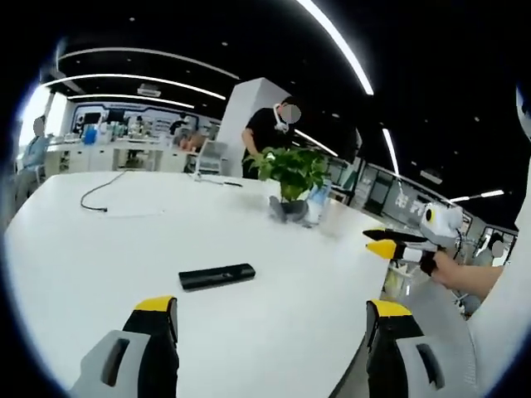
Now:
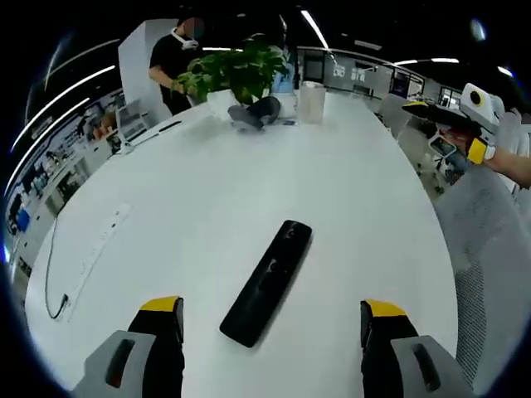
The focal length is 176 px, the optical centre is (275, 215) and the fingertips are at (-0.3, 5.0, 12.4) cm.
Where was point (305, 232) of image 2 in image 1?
[251, 272]
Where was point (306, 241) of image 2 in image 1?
[248, 276]
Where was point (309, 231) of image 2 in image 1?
[254, 274]
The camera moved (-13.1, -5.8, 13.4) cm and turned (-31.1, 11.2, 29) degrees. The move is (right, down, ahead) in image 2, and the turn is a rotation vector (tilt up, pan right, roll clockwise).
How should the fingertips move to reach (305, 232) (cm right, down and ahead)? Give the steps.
In image 1: (251, 272)
Lens distortion: small
With the camera's turn undone = (251, 272) rotated by (31.1, -11.2, -29) degrees = (224, 191)
Disparity in x = 224 − 305 = -81 px
Pixels from centre = 224 − 275 = -51 px
Depth = (focal length × move right − pixels from centre × move ahead) / disparity = (176 × (-13.1) − (-51) × 13.4) / (-81) = (-2305.6 − (-683.4)) / (-81) = -1622.2 / (-81) = 20.0 cm
Right of the camera = (x − centre x) × depth / focal length = (305 − 275) × 20.0 / 176 = 3.4 cm
Down from the camera = (y − centre y) × depth / focal length = (232 − 215) × 20.0 / 176 = 1.9 cm
From the fingertips = (right, down, depth) − fingertips = (3.4, 1.9, 20.0) − (-0.3, 5.0, 12.4) = (3.7, -3.1, 7.6) cm
Between the fingers? no
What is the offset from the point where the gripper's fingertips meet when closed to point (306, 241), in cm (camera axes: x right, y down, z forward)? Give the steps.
In image 1: (248, 276)
Lens distortion: small
With the camera's turn undone = (248, 276) rotated by (31.1, -11.2, -29) degrees = (224, 196)
Disparity in x = 224 − 306 = -82 px
Pixels from centre = 224 − 275 = -51 px
Depth = (focal length × move right − pixels from centre × move ahead) / disparity = (176 × (-13.1) − (-51) × 13.4) / (-82) = (-2305.6 − (-683.4)) / (-82) = -1622.2 / (-82) = 19.8 cm
Right of the camera ≈ 3.6 cm
Down from the camera ≈ 3.1 cm
From the fingertips = (right, down, depth) − fingertips = (3.6, 3.1, 19.8) − (-0.3, 5.0, 12.4) = (3.9, -1.9, 7.4) cm
Between the fingers? no
